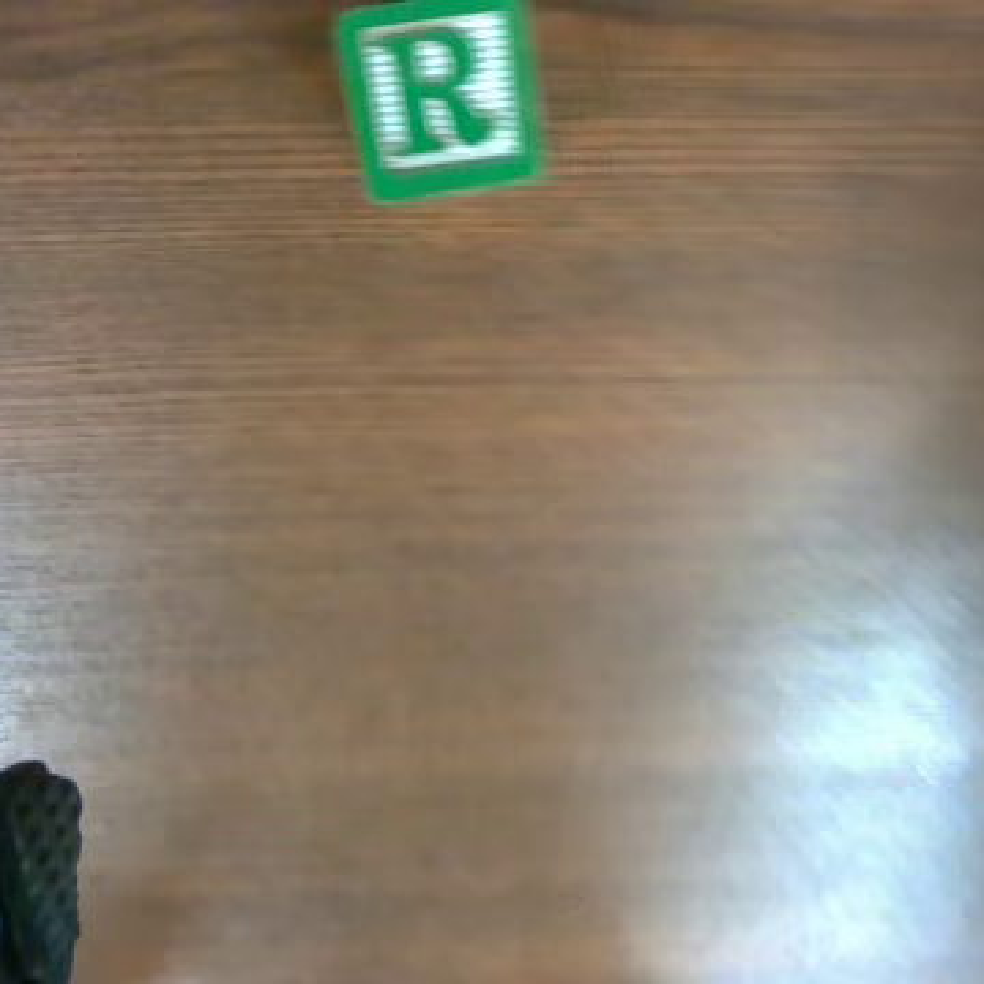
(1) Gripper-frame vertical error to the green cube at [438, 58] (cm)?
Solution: up: 7.3
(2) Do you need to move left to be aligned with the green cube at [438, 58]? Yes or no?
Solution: yes
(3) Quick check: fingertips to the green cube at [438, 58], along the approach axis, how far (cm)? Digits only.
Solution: 11.4
